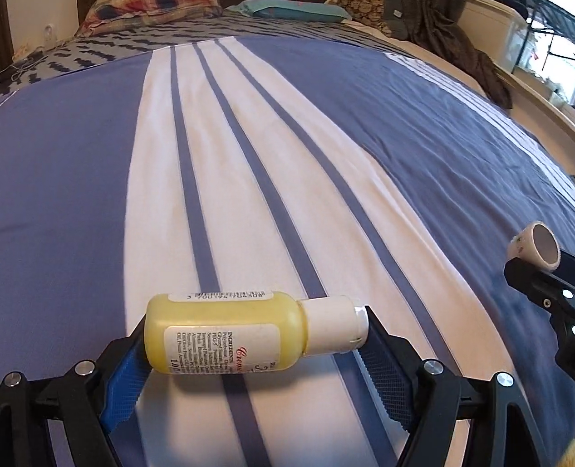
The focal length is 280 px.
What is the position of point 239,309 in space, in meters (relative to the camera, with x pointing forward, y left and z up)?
(0.088, 0.015, -0.025)

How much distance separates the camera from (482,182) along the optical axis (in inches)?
9.55

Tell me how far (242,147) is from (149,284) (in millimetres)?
141

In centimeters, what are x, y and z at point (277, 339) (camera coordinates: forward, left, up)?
(8.6, 0.3, -3.4)

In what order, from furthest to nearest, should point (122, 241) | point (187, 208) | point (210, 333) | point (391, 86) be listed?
point (391, 86)
point (187, 208)
point (122, 241)
point (210, 333)

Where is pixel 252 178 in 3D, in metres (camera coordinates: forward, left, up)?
(0.200, 0.025, 0.040)

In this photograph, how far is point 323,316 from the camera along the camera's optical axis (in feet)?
0.314

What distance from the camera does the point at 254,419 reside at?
99 mm

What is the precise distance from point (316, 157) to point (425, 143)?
146mm

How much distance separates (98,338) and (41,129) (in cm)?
31.9

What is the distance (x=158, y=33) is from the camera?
2.351 ft

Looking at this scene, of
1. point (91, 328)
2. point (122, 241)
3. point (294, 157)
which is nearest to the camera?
point (91, 328)

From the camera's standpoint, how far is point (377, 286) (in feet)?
0.495

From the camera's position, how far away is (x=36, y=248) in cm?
13.4

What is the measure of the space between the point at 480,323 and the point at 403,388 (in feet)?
0.361

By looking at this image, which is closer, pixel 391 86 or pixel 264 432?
pixel 264 432

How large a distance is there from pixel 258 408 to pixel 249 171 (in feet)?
0.523

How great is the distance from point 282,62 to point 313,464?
0.514 m

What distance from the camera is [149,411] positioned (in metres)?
0.093

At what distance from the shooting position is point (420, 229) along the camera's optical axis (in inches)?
7.24

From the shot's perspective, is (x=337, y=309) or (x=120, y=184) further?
(x=120, y=184)

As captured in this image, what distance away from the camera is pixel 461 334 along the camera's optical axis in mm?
131

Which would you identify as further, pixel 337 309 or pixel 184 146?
pixel 184 146
